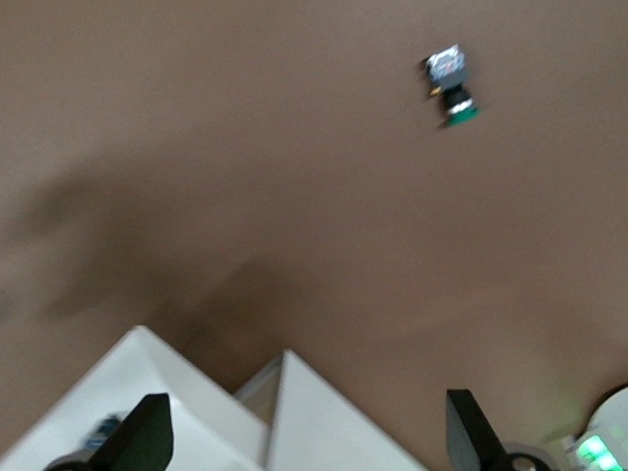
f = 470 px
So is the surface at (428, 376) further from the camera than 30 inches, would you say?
no
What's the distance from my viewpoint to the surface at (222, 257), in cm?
59.0 centimetres
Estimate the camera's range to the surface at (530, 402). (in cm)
64.5 centimetres
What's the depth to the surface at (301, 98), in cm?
52.4 centimetres
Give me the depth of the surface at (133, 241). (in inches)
23.1 inches
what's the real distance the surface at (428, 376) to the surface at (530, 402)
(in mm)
156 millimetres
